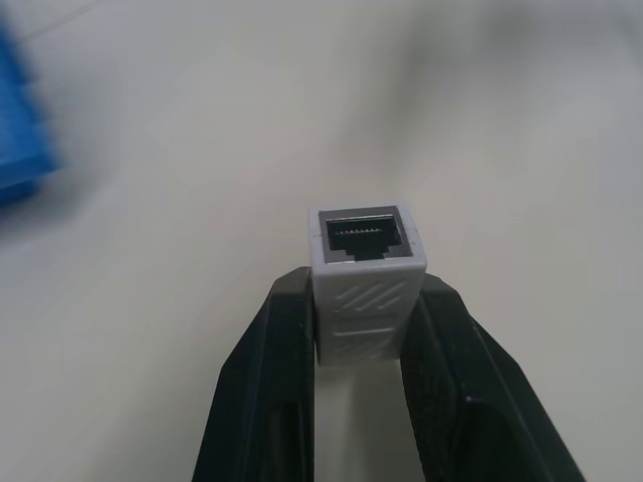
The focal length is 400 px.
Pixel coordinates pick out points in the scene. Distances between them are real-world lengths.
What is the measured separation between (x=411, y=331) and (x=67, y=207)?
0.118 meters

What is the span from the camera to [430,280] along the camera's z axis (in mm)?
81

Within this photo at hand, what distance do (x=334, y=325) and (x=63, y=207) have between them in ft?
0.346

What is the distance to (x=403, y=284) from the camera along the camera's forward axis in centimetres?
7.3

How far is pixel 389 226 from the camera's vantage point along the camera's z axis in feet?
0.254

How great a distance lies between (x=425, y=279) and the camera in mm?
82

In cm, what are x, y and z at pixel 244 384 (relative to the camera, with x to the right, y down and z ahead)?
(-1.2, 2.2, 6.1)

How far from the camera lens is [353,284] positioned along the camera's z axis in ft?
0.237

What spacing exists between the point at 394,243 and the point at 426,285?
0.041ft

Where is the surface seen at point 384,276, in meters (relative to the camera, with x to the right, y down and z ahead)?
(0.011, 0.006, 0.071)

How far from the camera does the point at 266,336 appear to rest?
0.220 feet

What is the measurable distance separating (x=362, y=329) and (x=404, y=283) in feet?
0.049

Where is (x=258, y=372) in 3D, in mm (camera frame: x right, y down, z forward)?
(-10, 20, 62)

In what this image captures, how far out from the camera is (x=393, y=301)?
76 mm

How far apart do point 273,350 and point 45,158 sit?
4.12 inches

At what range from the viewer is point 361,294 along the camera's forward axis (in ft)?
0.243

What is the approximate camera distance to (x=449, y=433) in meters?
0.062
